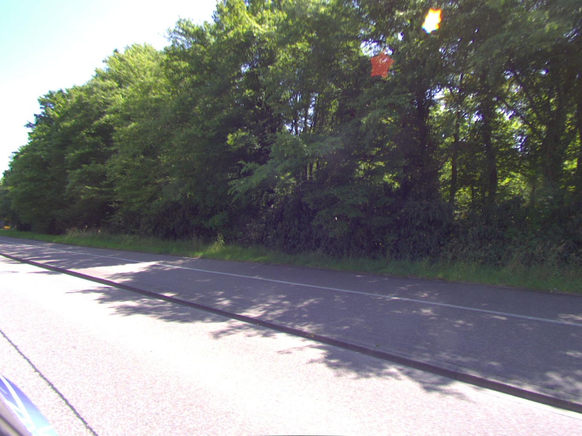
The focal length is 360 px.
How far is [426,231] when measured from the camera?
12.4 metres

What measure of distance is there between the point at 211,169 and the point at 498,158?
1257 cm

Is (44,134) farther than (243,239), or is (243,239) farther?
(44,134)

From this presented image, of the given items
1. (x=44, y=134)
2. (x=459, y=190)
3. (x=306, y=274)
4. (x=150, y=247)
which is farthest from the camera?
(x=44, y=134)

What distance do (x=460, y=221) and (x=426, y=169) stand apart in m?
2.22

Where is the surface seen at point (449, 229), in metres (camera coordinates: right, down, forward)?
(5.35, 0.37, 12.07)

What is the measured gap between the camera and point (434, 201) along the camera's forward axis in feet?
39.1

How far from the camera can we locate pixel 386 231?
1280 cm

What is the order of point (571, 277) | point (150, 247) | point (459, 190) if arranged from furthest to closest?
point (150, 247)
point (459, 190)
point (571, 277)

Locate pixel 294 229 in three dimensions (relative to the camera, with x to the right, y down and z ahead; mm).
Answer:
(177, 460, 15337)

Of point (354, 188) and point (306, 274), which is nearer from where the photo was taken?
point (306, 274)

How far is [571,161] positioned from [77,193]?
1118 inches

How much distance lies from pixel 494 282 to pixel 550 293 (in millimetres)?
1069

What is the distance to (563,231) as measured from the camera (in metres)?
9.69

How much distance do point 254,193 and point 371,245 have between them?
18.5ft

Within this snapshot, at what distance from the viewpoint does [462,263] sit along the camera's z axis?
10.7 m

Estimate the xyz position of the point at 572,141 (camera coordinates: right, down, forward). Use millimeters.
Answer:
(8475, -2234, 10608)

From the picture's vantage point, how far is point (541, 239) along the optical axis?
10108mm

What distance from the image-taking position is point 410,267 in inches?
387

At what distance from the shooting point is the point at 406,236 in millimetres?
11780

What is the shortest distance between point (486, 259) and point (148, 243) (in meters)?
16.7

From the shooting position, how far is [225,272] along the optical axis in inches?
446
